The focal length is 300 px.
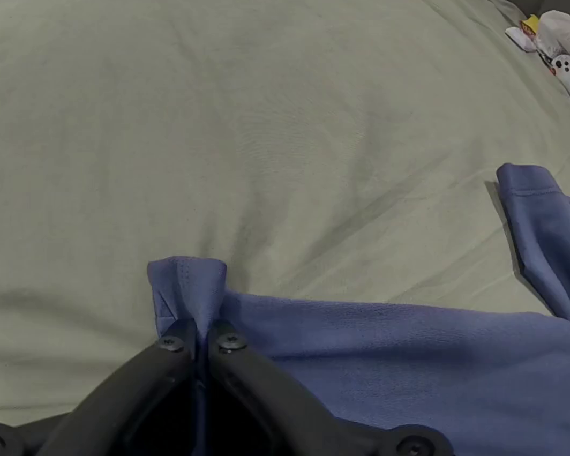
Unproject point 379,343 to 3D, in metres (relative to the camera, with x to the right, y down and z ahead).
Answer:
(0.039, 0.046, 0.116)

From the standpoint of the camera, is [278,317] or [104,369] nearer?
[104,369]

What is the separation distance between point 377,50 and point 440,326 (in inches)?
7.26

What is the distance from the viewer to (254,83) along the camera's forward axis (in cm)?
14.6

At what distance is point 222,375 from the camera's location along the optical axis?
0.080 meters

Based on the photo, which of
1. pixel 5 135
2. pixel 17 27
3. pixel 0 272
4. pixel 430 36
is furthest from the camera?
pixel 430 36

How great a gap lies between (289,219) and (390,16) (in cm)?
24.9

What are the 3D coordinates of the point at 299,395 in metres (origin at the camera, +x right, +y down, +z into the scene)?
(0.006, 0.043, 0.072)

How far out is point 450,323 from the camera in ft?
0.391

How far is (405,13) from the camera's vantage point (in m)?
0.254

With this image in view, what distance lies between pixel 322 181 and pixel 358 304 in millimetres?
52

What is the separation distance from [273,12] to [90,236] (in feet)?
0.655

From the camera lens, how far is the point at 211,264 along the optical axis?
0.102m

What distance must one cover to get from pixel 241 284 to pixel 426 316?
7.8 centimetres

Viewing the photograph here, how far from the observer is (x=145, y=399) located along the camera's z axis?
0.063m

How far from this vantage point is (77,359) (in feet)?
0.251

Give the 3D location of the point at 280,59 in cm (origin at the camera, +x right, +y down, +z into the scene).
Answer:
(0.2, -9.8, 16.2)

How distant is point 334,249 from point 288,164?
0.134 ft

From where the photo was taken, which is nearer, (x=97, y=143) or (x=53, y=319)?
(x=53, y=319)

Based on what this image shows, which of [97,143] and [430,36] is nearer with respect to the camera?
[97,143]

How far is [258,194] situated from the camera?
119 millimetres

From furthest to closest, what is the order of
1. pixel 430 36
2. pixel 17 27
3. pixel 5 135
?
pixel 430 36 > pixel 17 27 > pixel 5 135

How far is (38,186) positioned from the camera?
94 millimetres
